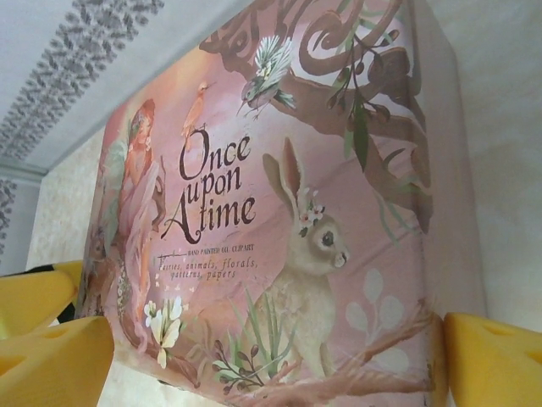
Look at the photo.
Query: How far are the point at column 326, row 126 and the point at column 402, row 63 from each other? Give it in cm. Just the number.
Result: 3.0
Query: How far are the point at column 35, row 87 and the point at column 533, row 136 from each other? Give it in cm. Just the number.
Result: 62.5
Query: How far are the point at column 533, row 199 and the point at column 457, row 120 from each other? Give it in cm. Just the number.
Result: 4.6
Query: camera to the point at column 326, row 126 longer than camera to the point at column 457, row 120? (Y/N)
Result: N
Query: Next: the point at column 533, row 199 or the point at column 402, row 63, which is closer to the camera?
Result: point at column 402, row 63
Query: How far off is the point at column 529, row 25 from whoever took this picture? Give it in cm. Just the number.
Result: 15.5
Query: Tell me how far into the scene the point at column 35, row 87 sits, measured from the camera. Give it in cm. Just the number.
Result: 51.3
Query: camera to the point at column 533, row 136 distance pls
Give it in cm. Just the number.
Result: 14.6
